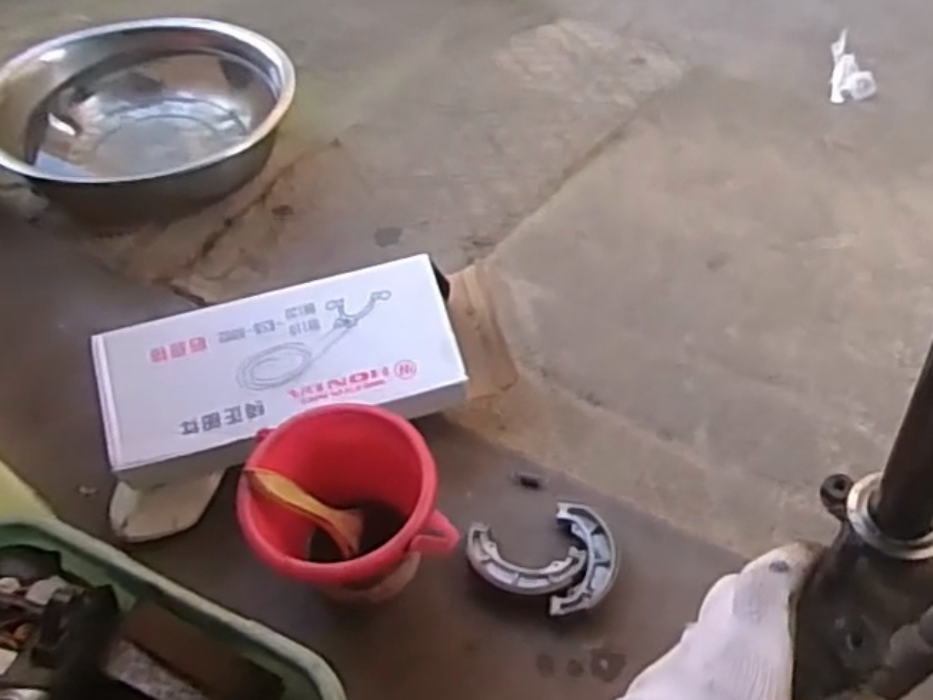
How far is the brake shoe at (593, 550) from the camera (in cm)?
79.2
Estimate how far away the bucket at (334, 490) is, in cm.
74.4
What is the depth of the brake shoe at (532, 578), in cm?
79.1
